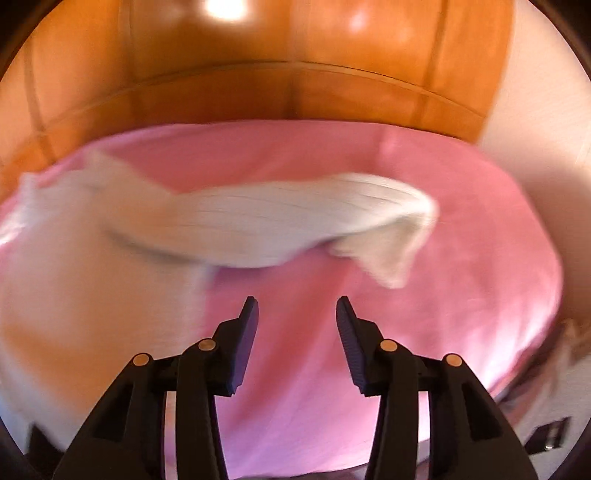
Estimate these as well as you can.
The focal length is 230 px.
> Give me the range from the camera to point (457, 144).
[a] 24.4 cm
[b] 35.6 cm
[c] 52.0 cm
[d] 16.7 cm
c
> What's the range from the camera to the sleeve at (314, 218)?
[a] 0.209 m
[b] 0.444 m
a
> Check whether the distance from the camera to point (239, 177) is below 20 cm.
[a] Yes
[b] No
b
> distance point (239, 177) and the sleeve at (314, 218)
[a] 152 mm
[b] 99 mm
a
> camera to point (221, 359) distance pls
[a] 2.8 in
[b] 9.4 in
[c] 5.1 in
a
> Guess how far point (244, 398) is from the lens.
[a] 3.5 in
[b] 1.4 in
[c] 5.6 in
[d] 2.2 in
c
